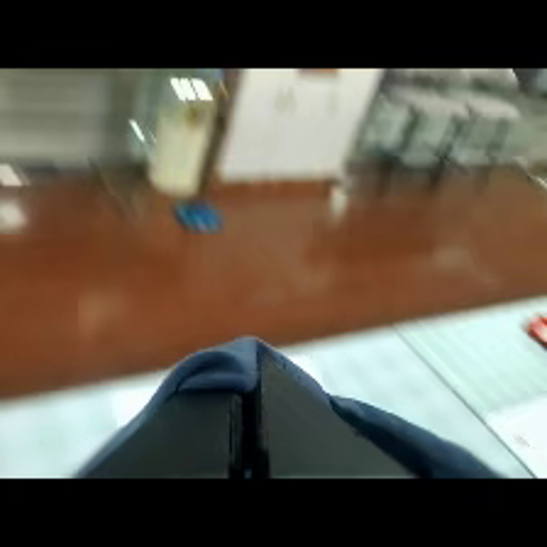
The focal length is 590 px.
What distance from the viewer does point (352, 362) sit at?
108.2cm

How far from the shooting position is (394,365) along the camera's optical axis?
1104 millimetres

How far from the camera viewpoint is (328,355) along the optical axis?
3.546ft

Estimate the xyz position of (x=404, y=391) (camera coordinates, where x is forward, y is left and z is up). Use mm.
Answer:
(1049, -267, -195)

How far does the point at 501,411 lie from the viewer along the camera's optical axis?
1.083 m

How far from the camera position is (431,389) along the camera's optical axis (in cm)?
107.4

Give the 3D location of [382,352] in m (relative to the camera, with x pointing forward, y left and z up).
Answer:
(1.124, -0.243, -0.134)

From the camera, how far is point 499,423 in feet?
3.456

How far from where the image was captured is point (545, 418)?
3.599ft

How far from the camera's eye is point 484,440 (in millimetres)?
995

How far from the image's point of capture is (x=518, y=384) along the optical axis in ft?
3.808

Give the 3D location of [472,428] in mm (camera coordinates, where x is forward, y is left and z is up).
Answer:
(1013, -376, -252)
